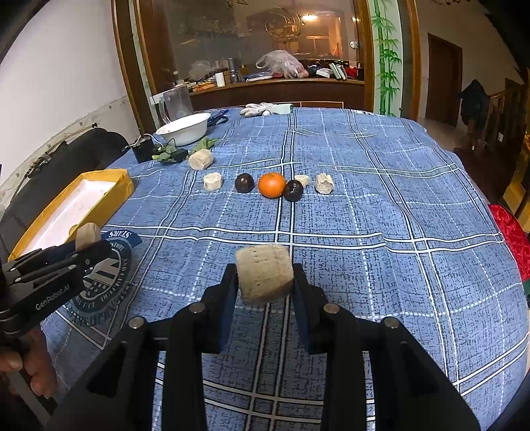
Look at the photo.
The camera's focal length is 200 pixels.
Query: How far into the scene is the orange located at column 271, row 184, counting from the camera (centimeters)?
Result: about 25.0 centimeters
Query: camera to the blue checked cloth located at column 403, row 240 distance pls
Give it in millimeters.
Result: about 180 millimeters
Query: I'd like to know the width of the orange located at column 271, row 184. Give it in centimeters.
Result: about 3.4 centimeters
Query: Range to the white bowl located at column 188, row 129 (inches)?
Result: about 16.8 inches
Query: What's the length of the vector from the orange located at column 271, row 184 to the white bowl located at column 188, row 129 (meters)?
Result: about 0.306 meters
